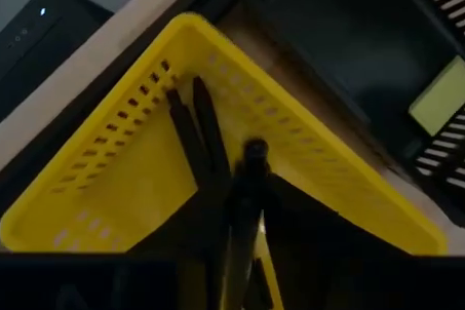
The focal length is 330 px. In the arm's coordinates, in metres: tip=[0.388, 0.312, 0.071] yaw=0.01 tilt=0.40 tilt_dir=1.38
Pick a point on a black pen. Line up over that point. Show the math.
Black pen: pixel (247, 193)
Going straight down, the gripper lands at: (251, 192)
Gap right in the image ≈ -0.003 m
Gap up in the image ≈ 0.001 m
Image right, in the arm's axes = (cos(yaw), sin(yaw)) = (cos(0.01), sin(0.01)) = (1.000, 0.010)
Image up, in the arm's axes = (-sin(yaw), cos(yaw)) = (-0.010, 1.000)
Move = gap right × image right + gap up × image up = -0.003 × (1.000, 0.010) + 0.001 × (-0.010, 1.000) = (-0.003, 0.001) m
Goal = tip + move = (0.388, 0.312) + (-0.003, 0.001) = (0.385, 0.313) m
Length of the move = √((-0.003)² + 0.001²) = 0.003 m
Lined up before the move (within 0.02 m)? 0.003 < 0.02, so yes
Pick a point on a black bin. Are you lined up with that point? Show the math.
Black bin: pixel (373, 17)
Going straight down, the gripper lands at: (251, 192)
Gap right in the image ≈ 0.083 m
Gap up in the image ≈ 0.089 m
Image right, in the arm's axes = (cos(yaw), sin(yaw)) = (cos(0.01), sin(0.01)) = (1.000, 0.010)
Image up, in the arm's axes = (-sin(yaw), cos(yaw)) = (-0.010, 1.000)
Move = gap right × image right + gap up × image up = 0.083 × (1.000, 0.010) + 0.089 × (-0.010, 1.000) = (0.082, 0.090) m
Goal = tip + move = (0.388, 0.312) + (0.082, 0.090) = (0.470, 0.402) m
Length of the move = √(0.082² + 0.090²) = 0.122 m
Lined up (within 0.02 m)? 0.122 ≥ 0.02, so no
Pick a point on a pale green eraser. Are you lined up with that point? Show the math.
Pale green eraser: pixel (446, 95)
Going straight down, the gripper lands at: (251, 192)
Gap right in the image ≈ 0.125 m
Gap up in the image ≈ 0.045 m
Image right, in the arm's axes = (cos(yaw), sin(yaw)) = (cos(0.01), sin(0.01)) = (1.000, 0.010)
Image up, in the arm's axes = (-sin(yaw), cos(yaw)) = (-0.010, 1.000)
Move = gap right × image right + gap up × image up = 0.125 × (1.000, 0.010) + 0.045 × (-0.010, 1.000) = (0.125, 0.046) m
Goal = tip + move = (0.388, 0.312) + (0.125, 0.046) = (0.513, 0.358) m
Length of the move = √(0.125² + 0.046²) = 0.133 m
Lined up (within 0.02 m)? 0.133 ≥ 0.02, so no
